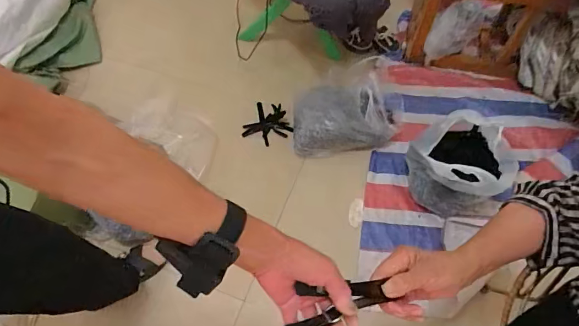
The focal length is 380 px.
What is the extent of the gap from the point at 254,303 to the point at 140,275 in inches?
11.90

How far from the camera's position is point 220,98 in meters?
1.321

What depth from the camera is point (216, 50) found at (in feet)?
5.491

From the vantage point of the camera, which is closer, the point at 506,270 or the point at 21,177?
the point at 21,177

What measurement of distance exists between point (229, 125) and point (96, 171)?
100.5 centimetres

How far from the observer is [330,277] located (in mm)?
371

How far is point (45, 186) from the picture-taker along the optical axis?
25.2 centimetres

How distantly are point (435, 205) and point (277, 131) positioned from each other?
0.513 metres

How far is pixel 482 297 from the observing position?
0.927m

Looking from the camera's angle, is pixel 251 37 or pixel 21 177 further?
pixel 251 37

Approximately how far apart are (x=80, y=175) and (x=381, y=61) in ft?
3.952

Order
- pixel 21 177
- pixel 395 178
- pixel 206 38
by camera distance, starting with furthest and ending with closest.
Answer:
pixel 206 38, pixel 395 178, pixel 21 177

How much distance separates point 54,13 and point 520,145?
1705 mm

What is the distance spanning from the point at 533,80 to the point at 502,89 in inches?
3.82

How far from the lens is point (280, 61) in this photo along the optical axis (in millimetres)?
1326

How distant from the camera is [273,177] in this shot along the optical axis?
1168 millimetres

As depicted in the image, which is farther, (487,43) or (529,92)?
(487,43)

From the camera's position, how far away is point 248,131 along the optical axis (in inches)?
48.17

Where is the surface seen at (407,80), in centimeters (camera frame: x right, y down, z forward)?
(40.3, -28.3, 131.4)

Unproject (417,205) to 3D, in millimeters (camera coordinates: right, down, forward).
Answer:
(348, 115, 1047)

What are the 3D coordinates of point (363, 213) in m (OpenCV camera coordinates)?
(0.208, 0.142, 1.083)

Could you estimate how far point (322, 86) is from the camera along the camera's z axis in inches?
47.26

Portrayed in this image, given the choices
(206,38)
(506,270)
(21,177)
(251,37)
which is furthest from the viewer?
(206,38)
